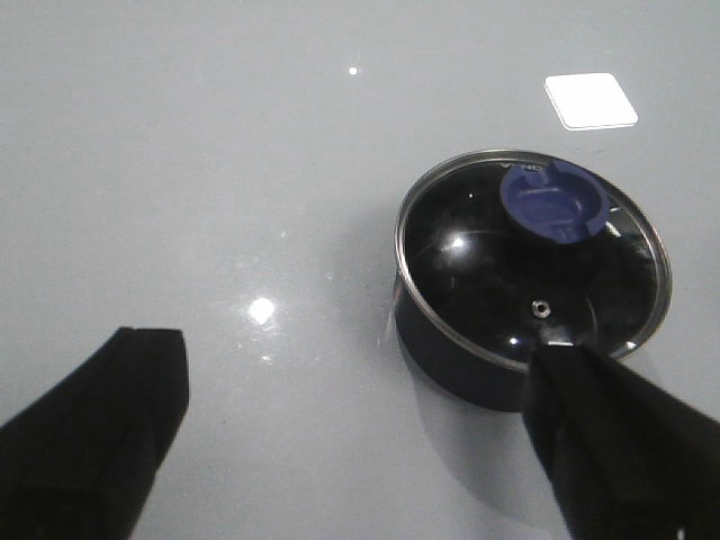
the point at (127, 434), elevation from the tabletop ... 29.1 centimeters
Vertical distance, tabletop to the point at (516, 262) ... 10.3 centimeters
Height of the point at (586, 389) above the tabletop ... 28.5 centimeters
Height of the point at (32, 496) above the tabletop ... 29.7 centimeters
